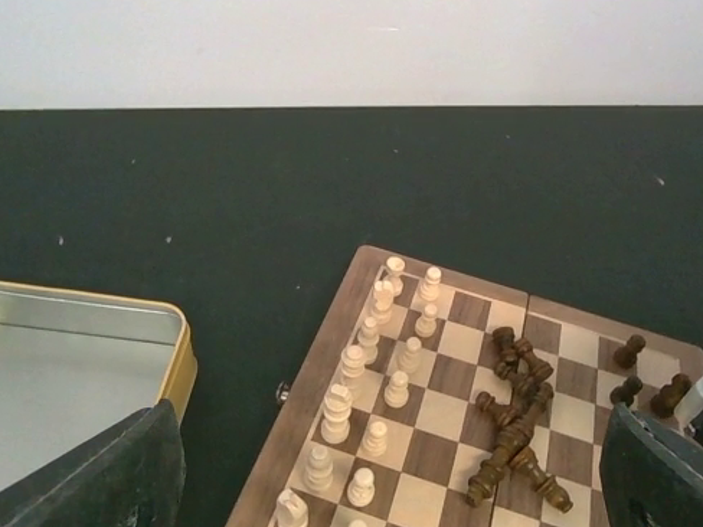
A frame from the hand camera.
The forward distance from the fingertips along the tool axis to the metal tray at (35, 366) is 0.24 metres.
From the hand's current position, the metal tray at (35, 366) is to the left.
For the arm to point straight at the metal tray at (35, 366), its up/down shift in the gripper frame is 0.17 metres down.
